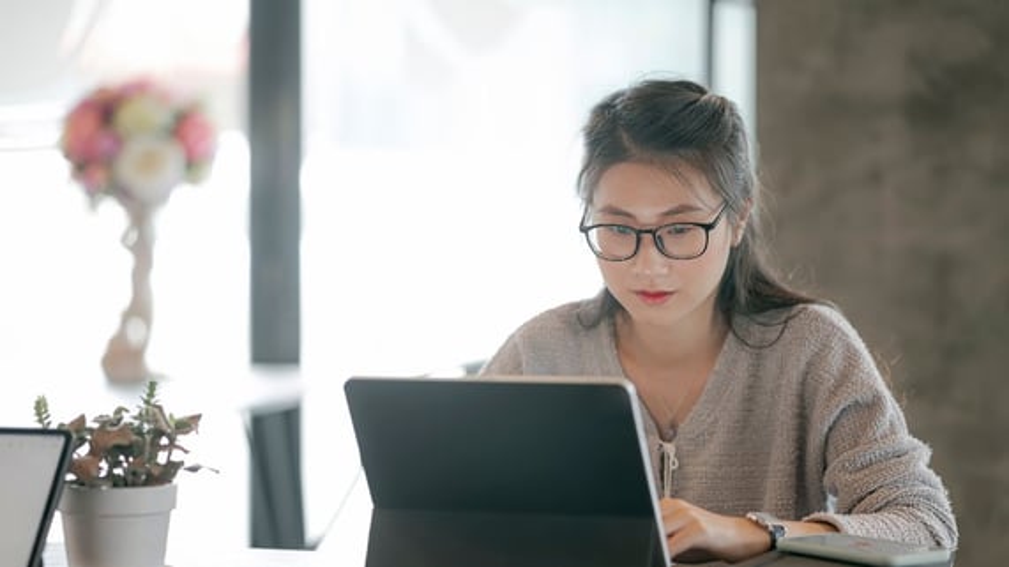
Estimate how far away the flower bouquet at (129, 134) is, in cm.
349.7
